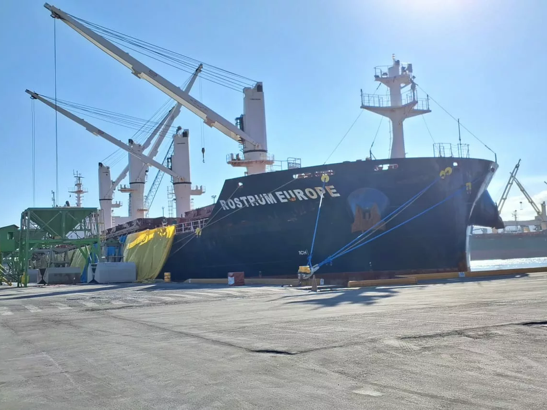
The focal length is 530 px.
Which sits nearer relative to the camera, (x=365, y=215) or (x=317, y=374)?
(x=317, y=374)

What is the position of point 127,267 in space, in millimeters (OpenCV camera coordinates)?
(-8413, 3621, 31005)

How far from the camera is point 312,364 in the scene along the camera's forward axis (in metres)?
5.42

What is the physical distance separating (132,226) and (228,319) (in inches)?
1208

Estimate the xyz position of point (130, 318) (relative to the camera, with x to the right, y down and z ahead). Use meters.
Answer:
(-2.77, 2.20, 10.46)

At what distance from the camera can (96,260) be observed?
37386 mm

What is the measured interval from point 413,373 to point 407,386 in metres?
0.44

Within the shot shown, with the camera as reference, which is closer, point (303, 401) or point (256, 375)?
point (303, 401)

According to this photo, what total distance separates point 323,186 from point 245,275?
5.63 m

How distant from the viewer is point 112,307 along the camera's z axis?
1334cm

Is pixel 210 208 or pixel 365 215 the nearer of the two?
pixel 365 215

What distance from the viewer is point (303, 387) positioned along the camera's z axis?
461 cm

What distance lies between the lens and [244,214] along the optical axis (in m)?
23.5

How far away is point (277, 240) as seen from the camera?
883 inches

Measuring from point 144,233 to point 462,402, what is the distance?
3161 centimetres

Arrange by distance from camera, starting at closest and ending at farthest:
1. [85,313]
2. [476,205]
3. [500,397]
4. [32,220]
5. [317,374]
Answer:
[500,397], [317,374], [85,313], [476,205], [32,220]

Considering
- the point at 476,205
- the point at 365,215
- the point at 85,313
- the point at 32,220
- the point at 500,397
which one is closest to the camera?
the point at 500,397

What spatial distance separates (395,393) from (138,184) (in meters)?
46.4

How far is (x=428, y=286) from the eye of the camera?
52.6 ft

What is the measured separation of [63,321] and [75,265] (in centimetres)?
4099

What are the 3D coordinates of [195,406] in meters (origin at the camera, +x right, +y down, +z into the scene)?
(-0.61, 1.58, 4.18)

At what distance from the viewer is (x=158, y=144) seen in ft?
146

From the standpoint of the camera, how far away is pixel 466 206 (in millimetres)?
21868
